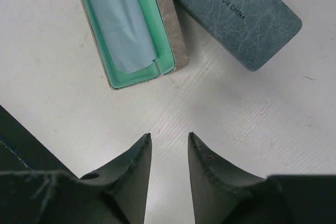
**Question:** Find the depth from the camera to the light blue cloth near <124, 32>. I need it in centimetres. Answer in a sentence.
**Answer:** It's about 26.2 centimeters away.

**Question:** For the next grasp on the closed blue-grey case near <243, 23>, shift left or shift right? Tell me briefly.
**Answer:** Right.

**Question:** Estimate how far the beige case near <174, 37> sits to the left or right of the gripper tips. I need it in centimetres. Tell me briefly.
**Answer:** 0.5 centimeters right, more or less.

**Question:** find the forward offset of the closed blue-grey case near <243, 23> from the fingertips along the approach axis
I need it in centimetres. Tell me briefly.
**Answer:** Close to 11.9 centimeters.

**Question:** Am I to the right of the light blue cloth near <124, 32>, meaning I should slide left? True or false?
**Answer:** True

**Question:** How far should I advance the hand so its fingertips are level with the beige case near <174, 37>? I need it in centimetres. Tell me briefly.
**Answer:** 9.8 centimeters more.

